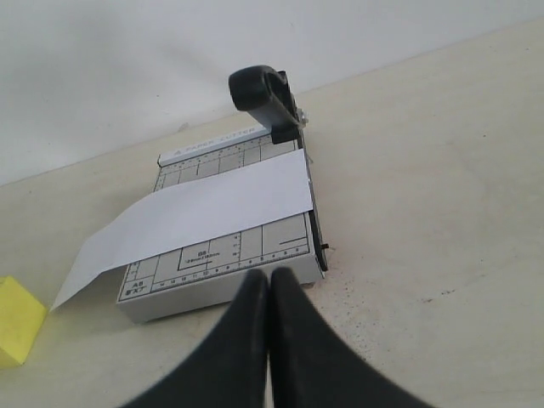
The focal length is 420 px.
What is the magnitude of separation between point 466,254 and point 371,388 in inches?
11.67

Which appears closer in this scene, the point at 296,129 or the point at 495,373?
the point at 495,373

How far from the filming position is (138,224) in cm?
43.7

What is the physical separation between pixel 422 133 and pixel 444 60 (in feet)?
0.53

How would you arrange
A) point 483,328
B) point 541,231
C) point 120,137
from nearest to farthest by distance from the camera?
point 483,328 < point 541,231 < point 120,137

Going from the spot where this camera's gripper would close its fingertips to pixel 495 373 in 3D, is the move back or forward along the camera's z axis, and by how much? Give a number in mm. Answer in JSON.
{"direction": "forward", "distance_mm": 137}

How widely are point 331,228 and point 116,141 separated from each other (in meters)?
0.42

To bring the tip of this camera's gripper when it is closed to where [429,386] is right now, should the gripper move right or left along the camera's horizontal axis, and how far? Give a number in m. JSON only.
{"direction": "right", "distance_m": 0.100}

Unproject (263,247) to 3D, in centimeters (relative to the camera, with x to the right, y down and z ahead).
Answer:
(-0.6, 5.2, 35.0)

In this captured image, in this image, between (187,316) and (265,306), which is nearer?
(265,306)

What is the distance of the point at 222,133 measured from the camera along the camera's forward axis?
61.1 centimetres

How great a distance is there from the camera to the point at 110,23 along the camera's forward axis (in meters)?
0.55

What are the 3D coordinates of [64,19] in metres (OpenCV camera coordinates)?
(-0.266, -0.214, 0.545)

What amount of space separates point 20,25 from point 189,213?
36.2 centimetres

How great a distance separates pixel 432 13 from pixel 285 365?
1.933 ft

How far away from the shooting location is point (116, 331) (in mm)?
386

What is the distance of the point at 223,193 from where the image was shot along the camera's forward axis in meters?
0.43

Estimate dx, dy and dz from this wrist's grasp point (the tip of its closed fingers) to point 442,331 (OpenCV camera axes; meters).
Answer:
(0.117, 0.068, 0.167)

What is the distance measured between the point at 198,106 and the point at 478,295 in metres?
0.47

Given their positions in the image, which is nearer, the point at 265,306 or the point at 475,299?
the point at 265,306

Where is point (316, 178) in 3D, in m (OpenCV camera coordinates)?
(0.051, -0.007, 0.461)

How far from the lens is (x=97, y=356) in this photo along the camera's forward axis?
371 millimetres

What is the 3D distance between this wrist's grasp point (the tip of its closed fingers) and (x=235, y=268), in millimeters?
227

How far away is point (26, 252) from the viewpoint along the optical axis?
539mm

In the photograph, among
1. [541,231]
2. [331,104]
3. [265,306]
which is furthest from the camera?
[331,104]

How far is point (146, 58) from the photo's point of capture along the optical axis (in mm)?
584

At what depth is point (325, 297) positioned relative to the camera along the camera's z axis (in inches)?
13.34
